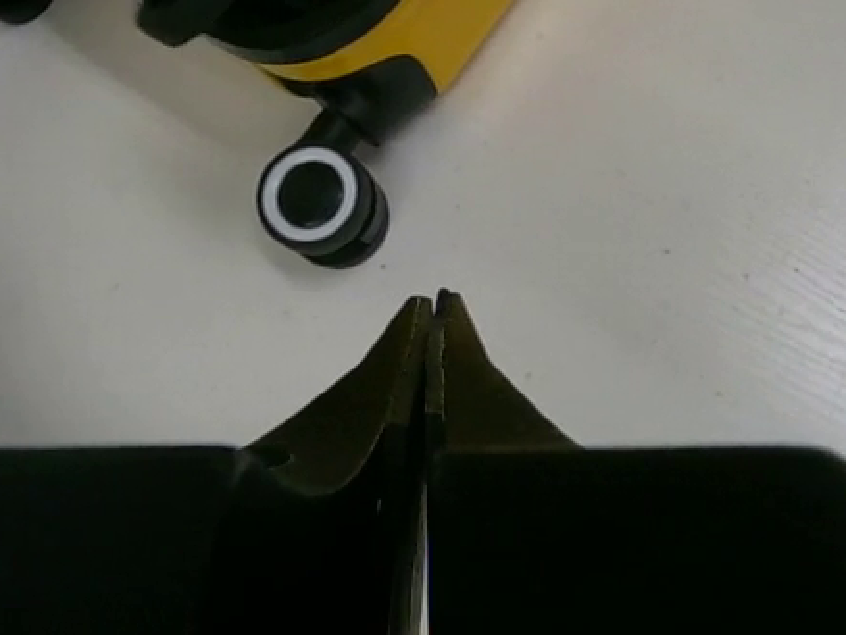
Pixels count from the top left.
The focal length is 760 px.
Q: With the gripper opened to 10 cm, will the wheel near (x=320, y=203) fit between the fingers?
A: yes
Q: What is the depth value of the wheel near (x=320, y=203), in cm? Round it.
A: 35 cm, roughly.
